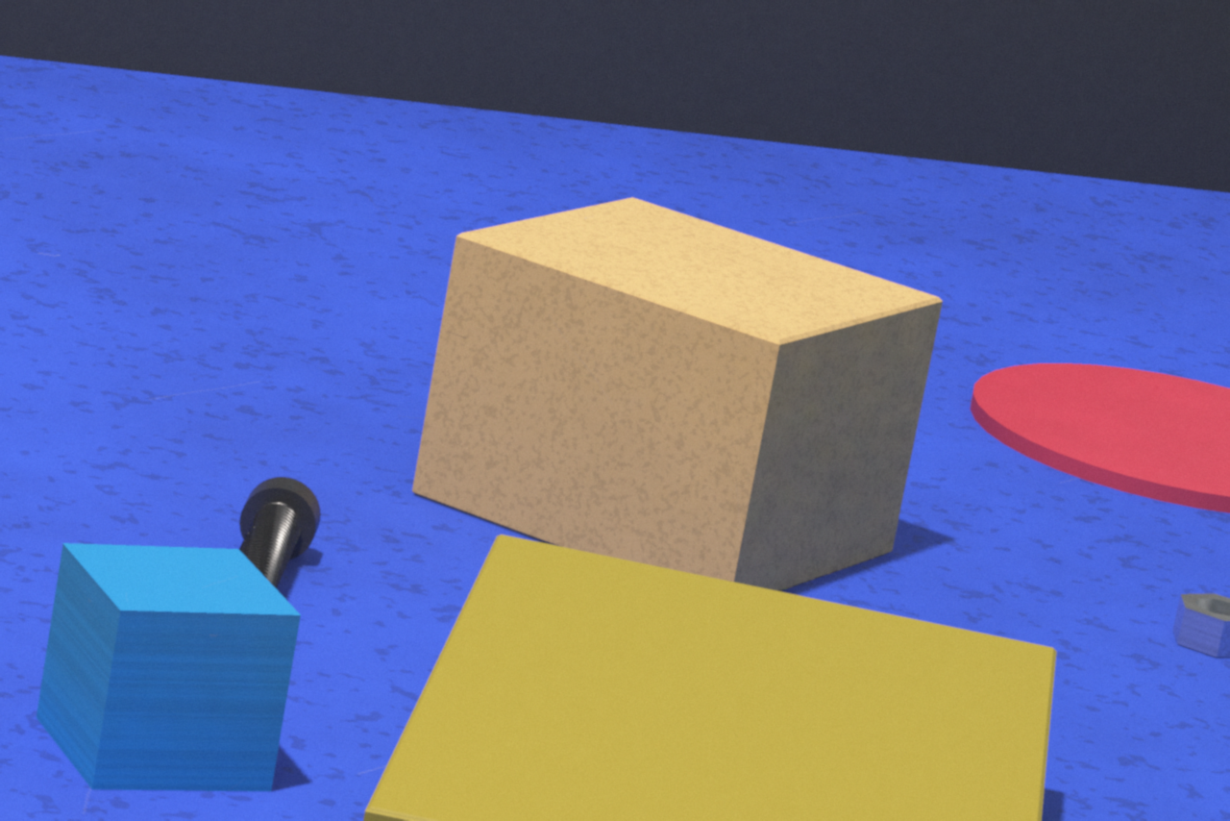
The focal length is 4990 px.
Q1. Which has the larger depth value, the block at column 167, row 668 or the spot at column 892, row 559?
A1. spot at column 892, row 559

Q2. Which has the larger depth value, the spot at column 774, row 4 or the spot at column 913, row 615?
A2. spot at column 774, row 4

Q3. Which has the larger depth value, the bolt at column 278, row 525 or the spot at column 528, row 8?
A3. spot at column 528, row 8

Q4. Which has the larger depth value, the spot at column 396, row 232 or the spot at column 275, row 481?
A4. spot at column 396, row 232

Q5. camera to the box at column 675, row 394 distance pls
In centimeters, please. Leave out the unit.
A5. 103

Q6. The spot at column 947, row 694 is how far from the camera? In centimeters, please. Leave out the unit.
A6. 90

Q7. Let me check the distance from the spot at column 774, row 4 to the bolt at column 278, row 525. In centimeters, please. Leave out the unit.
A7. 49

